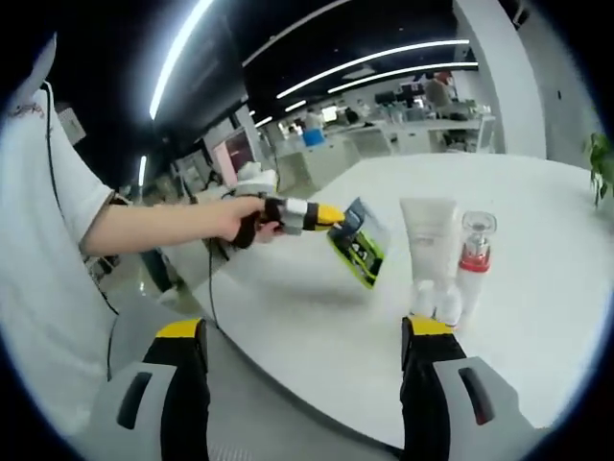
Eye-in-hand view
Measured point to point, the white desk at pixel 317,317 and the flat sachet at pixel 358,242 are 14.7 cm apart.
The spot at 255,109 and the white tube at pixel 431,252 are 598.2 cm apart.
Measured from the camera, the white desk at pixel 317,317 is 33.2 cm away.
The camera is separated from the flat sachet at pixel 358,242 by 30.8 cm.
